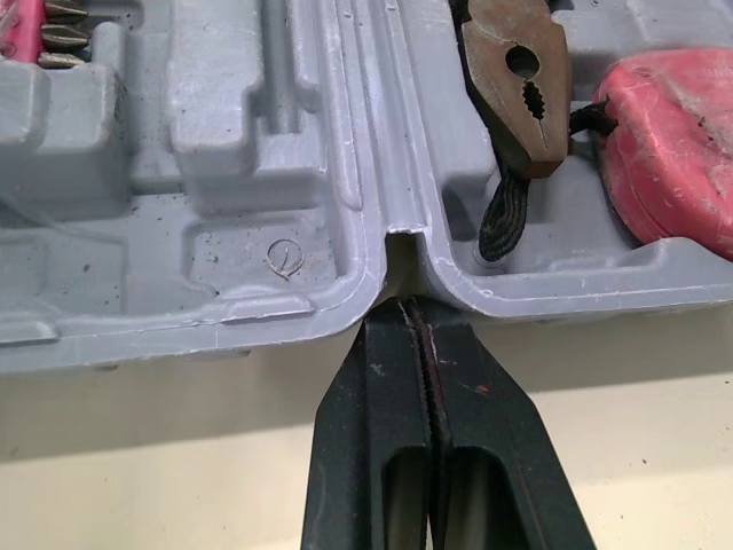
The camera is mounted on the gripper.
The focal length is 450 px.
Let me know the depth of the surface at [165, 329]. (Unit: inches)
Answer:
2.9 in
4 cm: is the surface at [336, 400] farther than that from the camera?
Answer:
yes
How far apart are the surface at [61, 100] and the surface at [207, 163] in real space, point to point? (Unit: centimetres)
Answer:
3.0 cm
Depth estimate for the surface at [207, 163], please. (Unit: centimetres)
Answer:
9.4 cm
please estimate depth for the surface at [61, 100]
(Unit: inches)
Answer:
3.5 in
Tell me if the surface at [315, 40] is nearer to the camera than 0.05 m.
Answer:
no
